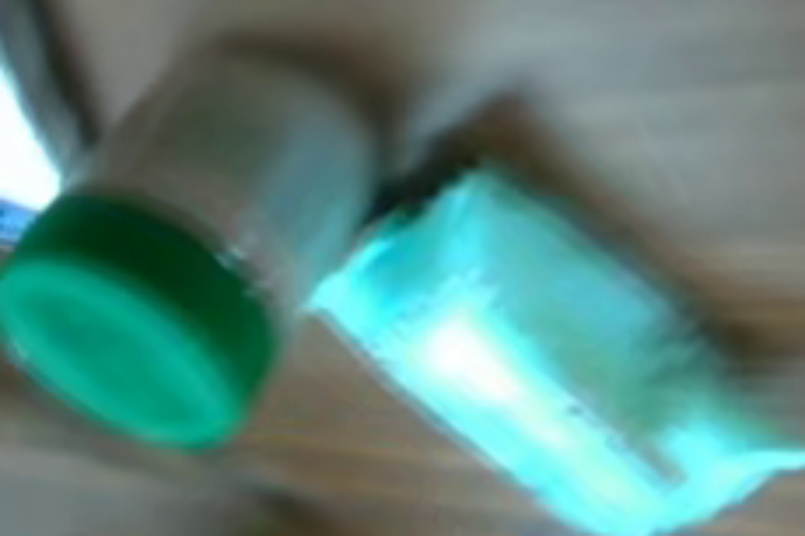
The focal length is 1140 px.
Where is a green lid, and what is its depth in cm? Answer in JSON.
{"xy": [131, 313], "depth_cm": 23.9}
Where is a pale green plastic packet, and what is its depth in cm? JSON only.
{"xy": [540, 348], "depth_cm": 27.6}
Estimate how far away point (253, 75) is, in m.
0.287
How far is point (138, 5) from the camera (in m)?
0.300
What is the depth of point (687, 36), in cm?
24.2
